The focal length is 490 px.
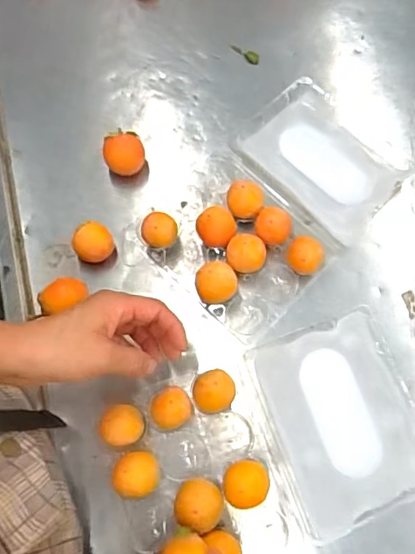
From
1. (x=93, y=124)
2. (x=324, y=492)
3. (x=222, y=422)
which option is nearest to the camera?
(x=324, y=492)

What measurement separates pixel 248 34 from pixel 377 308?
40.6 centimetres

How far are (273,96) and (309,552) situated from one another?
0.511 m

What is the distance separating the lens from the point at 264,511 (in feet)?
1.550

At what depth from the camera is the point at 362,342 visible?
1.655ft

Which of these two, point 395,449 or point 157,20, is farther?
point 157,20

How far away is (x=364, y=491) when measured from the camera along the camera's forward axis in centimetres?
45.0

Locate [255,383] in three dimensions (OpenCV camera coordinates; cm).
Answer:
(5.1, 10.8, 49.5)

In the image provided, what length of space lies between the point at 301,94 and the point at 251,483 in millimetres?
452

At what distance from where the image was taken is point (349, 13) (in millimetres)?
647

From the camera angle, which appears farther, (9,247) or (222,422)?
(9,247)

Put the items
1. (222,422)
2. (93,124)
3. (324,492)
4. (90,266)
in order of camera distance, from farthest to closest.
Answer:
(93,124)
(90,266)
(222,422)
(324,492)

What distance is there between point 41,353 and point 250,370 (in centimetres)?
20.8

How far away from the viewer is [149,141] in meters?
0.611

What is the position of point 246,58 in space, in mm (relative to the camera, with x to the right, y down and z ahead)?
(53, -289, 639)

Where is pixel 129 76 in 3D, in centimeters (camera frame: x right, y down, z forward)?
(-9.6, -25.7, 63.8)

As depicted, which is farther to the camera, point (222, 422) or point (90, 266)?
point (90, 266)

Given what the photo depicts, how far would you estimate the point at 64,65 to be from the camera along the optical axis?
0.657 metres

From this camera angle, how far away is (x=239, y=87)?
619 mm

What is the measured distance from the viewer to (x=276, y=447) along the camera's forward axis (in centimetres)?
48.4

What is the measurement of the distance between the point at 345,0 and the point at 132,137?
370 mm

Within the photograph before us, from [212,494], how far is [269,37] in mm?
561

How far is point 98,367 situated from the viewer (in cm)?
38.9
